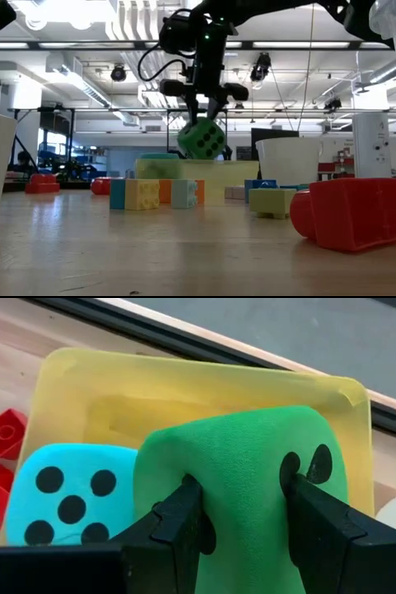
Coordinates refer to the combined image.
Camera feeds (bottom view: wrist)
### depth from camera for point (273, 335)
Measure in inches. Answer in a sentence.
From where the picture was taken, point (273, 335) is about 47 in away.

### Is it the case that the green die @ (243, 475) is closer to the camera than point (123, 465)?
Yes.

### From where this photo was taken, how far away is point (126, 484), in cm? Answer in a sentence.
Point (126, 484) has a depth from the camera of 18 cm.

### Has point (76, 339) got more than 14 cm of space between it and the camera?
Yes.

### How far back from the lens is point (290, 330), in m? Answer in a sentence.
The range from the camera to point (290, 330) is 1.21 m.

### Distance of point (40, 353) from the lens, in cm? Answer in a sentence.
The camera is separated from point (40, 353) by 29 cm.

